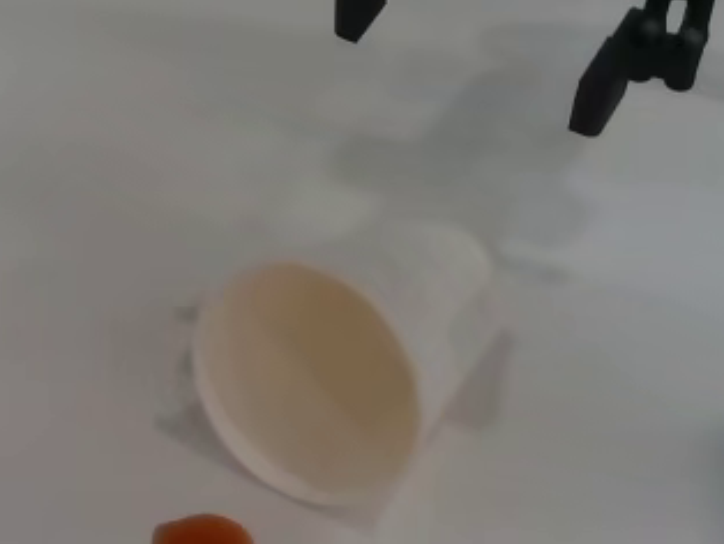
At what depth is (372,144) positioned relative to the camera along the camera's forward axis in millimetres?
598

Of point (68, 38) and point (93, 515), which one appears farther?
point (68, 38)

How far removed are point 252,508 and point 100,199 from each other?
7.13 inches

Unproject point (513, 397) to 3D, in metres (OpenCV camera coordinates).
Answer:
(0.047, 0.040, 0.457)

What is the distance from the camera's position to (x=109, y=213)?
52.4 cm

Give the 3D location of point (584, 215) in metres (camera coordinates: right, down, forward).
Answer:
(0.087, -0.023, 0.565)

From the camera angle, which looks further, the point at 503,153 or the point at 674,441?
the point at 503,153

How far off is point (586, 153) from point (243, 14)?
19.8 centimetres

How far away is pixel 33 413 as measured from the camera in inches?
16.49

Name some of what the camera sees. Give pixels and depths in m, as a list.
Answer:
- tipped cup (330,372): 0.431 m

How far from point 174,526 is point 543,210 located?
237mm

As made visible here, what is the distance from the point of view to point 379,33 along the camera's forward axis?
2.313 feet

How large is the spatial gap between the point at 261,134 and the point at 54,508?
24.8 centimetres

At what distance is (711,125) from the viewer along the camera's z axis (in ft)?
2.138

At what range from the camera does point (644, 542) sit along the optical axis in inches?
16.02

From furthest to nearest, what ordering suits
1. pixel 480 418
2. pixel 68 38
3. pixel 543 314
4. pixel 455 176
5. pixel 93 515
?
pixel 68 38 > pixel 455 176 > pixel 543 314 > pixel 480 418 > pixel 93 515

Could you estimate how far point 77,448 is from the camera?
1.338 ft

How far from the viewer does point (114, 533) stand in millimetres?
380
